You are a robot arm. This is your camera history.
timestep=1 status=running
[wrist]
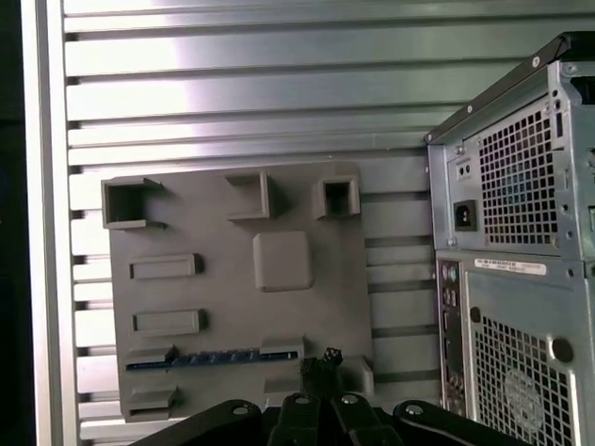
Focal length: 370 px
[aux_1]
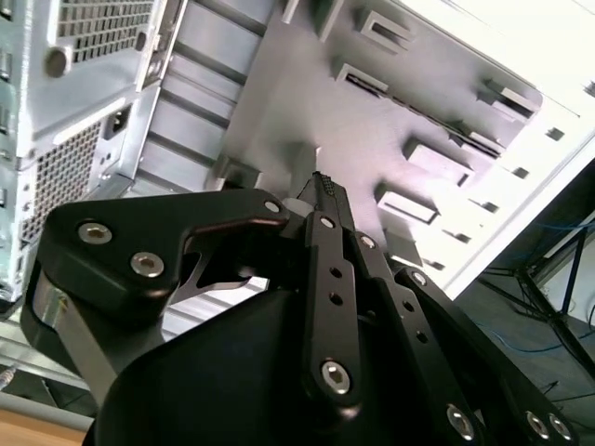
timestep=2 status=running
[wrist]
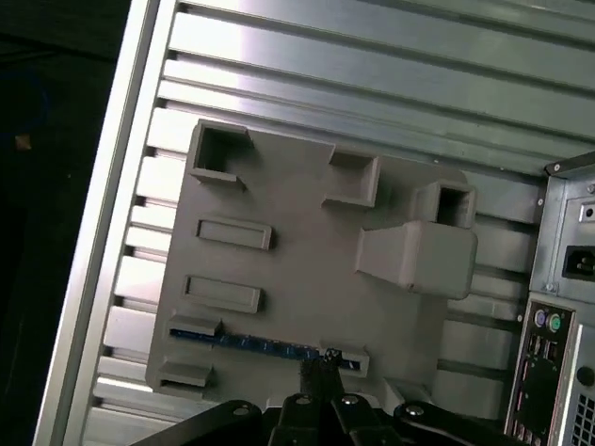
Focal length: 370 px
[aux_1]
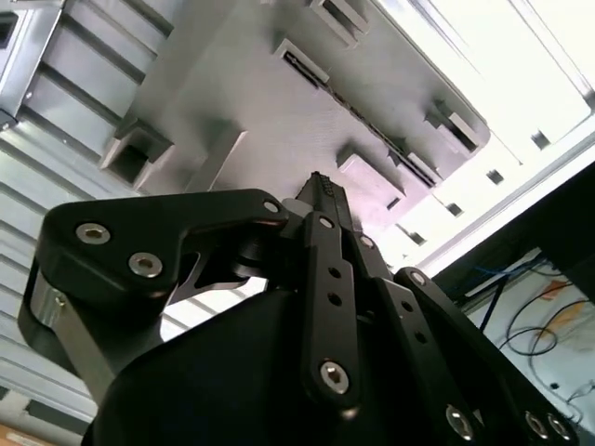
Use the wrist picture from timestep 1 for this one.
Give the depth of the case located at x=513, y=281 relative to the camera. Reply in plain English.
I'd estimate 20.9 centimetres.
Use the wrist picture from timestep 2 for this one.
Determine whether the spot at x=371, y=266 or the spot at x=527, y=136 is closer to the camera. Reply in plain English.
Closer: the spot at x=371, y=266
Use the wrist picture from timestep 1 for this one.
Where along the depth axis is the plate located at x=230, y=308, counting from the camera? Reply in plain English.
Roughly 31.4 centimetres from the viewpoint.
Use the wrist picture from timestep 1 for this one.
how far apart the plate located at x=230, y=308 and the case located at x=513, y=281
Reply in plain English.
Estimated: 21.0 centimetres.
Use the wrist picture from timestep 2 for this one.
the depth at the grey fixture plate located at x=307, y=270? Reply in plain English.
Estimated at 28.2 centimetres.
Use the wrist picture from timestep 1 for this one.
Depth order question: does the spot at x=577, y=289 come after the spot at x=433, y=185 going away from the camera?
No.
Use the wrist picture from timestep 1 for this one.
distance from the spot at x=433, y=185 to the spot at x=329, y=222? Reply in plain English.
Around 9.5 centimetres.
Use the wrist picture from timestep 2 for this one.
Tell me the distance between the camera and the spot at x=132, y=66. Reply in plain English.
Estimated at 29.3 centimetres.
